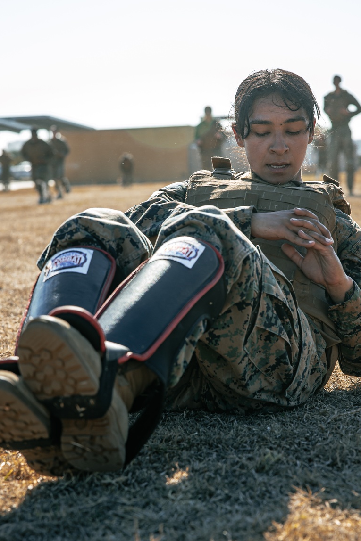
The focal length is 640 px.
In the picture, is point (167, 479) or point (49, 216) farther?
point (49, 216)

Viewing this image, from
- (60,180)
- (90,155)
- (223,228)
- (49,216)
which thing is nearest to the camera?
(223,228)

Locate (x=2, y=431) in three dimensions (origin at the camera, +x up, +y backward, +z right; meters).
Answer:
(-0.33, -1.30, -0.36)

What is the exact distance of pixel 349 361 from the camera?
6.94 feet

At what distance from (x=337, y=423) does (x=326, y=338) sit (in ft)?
0.88

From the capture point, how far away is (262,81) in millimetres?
2245

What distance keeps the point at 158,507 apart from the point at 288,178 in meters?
1.25

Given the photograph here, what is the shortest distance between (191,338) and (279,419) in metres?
0.66

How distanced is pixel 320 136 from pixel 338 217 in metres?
0.59

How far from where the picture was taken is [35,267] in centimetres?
588

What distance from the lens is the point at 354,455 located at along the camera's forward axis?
1683 millimetres

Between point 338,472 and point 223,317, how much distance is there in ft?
1.60

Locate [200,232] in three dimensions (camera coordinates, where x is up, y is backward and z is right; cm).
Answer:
(9, -155, 5)

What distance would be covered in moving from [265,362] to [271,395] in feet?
0.57

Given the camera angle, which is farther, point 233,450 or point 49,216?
point 49,216

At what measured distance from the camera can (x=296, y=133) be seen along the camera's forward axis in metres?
2.22

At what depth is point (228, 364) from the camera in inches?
69.1

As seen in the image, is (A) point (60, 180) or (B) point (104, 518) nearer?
(B) point (104, 518)

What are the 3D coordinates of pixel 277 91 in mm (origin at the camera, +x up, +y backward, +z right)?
(607, -2210, 330)

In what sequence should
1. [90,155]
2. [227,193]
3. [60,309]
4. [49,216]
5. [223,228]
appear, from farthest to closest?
[90,155]
[49,216]
[227,193]
[223,228]
[60,309]

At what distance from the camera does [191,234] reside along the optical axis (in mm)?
1547

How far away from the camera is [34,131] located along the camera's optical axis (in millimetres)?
16120

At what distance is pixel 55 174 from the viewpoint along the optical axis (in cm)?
1924
